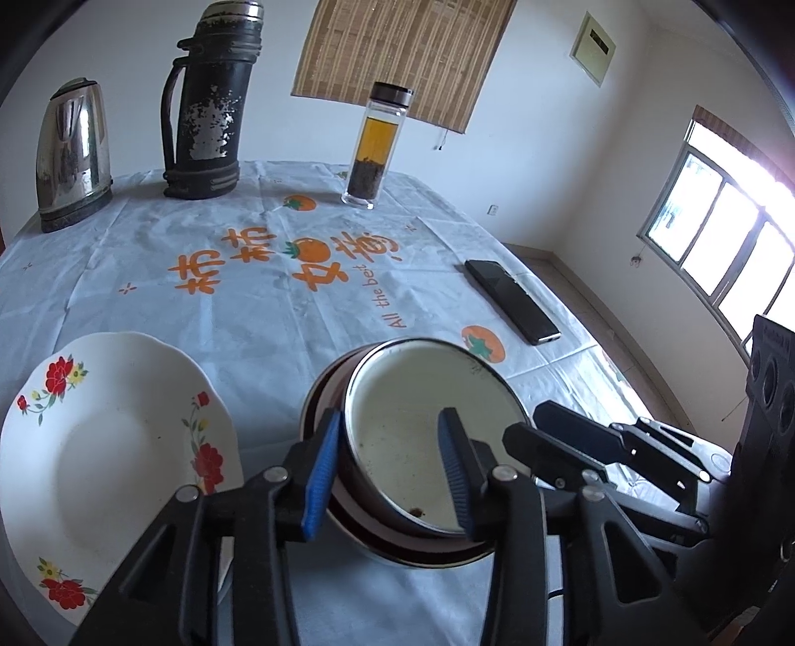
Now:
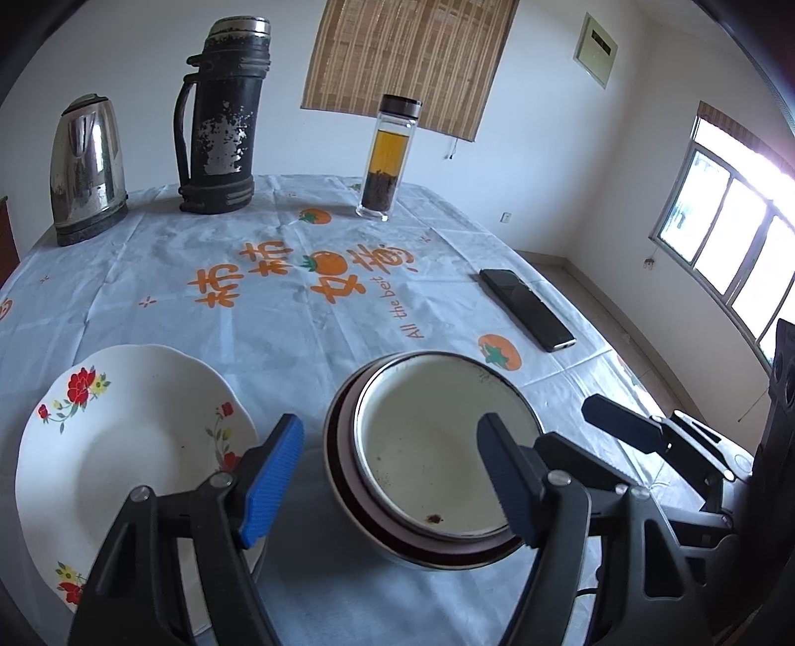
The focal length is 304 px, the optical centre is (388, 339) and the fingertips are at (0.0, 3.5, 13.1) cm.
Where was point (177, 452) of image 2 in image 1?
[152, 443]
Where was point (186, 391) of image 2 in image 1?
[162, 380]
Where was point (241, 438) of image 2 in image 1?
[218, 429]
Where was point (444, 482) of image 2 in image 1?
[426, 474]
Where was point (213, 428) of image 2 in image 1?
[189, 418]
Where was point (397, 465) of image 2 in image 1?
[380, 454]
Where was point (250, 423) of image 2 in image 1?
[227, 413]
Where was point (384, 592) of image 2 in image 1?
[364, 588]
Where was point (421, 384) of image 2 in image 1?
[411, 371]
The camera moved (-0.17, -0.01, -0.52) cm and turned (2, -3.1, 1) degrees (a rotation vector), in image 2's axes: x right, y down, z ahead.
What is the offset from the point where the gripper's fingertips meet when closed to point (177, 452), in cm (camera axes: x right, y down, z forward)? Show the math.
In image 1: (152, 443)
Lens distortion: too large to triangulate
Estimated depth ≈ 13.9 cm
Right of the camera ≈ -12.5 cm
Down from the camera ≈ 6.7 cm
From the fingertips = (right, down, depth) - fingertips = (-12.5, 6.7, 13.9) - (0.0, 3.5, 13.1) = (-12.5, 3.2, 0.8) cm
Between the fingers? no
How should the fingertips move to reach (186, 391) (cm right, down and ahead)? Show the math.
In image 1: (162, 380)
Lens distortion: too large to triangulate
Estimated depth ≈ 15.2 cm
Right of the camera ≈ -12.2 cm
Down from the camera ≈ 3.1 cm
From the fingertips = (right, down, depth) - fingertips = (-12.2, 3.1, 15.2) - (0.0, 3.5, 13.1) = (-12.2, -0.4, 2.1) cm
Between the fingers? no
